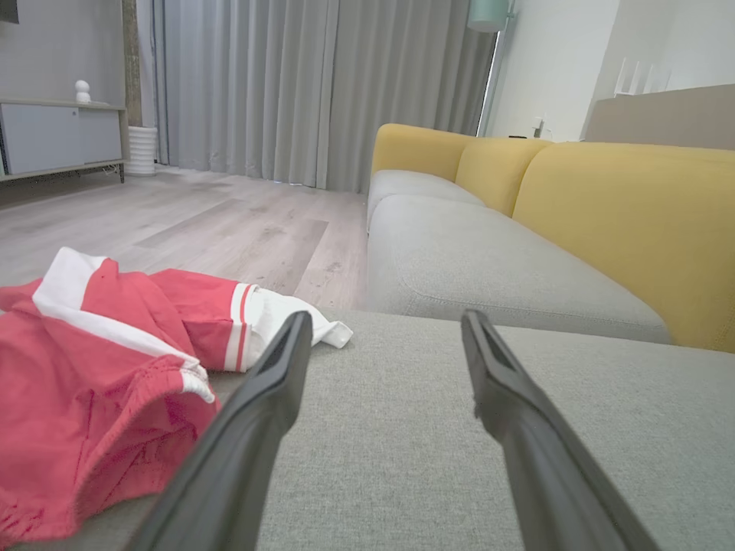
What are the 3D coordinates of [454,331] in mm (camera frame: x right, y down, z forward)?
(106, 69, 447)

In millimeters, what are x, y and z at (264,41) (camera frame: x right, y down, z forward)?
(-902, -2057, 3375)

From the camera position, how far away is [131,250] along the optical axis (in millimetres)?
1551

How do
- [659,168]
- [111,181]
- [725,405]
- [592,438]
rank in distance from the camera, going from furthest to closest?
[111,181]
[659,168]
[725,405]
[592,438]

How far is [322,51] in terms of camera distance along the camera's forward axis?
3.38m

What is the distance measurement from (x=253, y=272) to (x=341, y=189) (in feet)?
8.01

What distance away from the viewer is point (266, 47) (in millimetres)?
3383

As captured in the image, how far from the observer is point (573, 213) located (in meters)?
1.18

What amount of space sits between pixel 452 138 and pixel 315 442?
2.85 m

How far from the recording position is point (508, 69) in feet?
9.75

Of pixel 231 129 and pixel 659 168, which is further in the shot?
pixel 231 129

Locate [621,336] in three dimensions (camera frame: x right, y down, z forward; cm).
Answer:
(47.6, 11.4, 66.9)

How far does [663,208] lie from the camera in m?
0.81

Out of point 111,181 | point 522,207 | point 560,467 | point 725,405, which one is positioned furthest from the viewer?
point 111,181

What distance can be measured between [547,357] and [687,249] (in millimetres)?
586

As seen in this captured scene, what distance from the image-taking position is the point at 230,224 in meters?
2.09

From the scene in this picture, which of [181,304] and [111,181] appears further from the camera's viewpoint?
[111,181]

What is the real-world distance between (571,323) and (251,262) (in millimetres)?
1304

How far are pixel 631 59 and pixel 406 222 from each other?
4.834ft

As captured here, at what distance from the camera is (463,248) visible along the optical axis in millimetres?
847

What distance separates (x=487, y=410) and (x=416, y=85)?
12.673ft

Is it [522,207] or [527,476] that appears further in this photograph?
[522,207]

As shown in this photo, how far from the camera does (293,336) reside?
0.09m
